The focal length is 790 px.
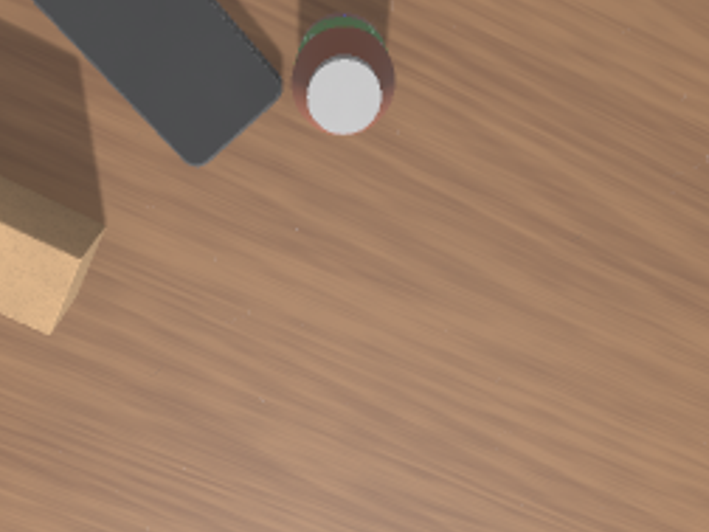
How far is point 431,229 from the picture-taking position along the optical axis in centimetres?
46.0

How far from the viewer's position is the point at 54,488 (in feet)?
1.724

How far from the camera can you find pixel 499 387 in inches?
19.77

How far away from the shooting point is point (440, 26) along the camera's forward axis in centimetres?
41.8

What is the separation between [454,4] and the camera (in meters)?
0.414

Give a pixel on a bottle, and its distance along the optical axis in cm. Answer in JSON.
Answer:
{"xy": [341, 74], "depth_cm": 32.5}

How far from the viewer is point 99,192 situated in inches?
17.55

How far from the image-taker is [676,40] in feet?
1.395

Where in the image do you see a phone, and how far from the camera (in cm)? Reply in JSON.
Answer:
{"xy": [139, 15], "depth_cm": 40.3}

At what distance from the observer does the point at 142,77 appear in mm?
414
